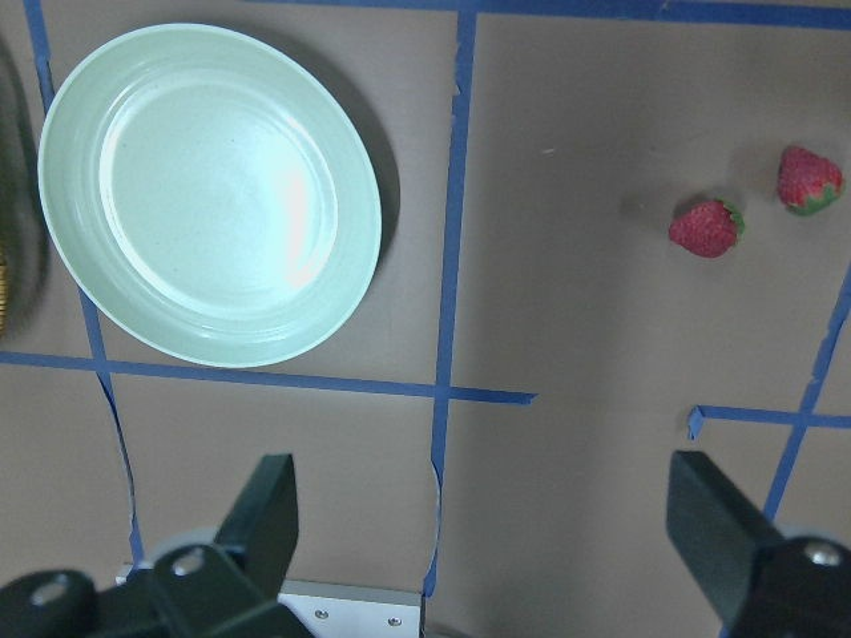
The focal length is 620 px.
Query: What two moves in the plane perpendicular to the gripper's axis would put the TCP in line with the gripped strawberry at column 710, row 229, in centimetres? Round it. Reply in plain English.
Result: 13 cm to the right and 5 cm up to line up with the gripped strawberry at column 710, row 229.
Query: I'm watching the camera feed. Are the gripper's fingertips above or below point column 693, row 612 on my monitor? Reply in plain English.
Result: In the photo, the gripper's fingertips are above point column 693, row 612.
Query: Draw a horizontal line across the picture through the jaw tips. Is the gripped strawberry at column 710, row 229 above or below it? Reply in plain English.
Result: The gripped strawberry at column 710, row 229 appears above the jaw tips in the picture.
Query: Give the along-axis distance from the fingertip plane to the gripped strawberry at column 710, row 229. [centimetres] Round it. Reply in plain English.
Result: 19 cm forward.
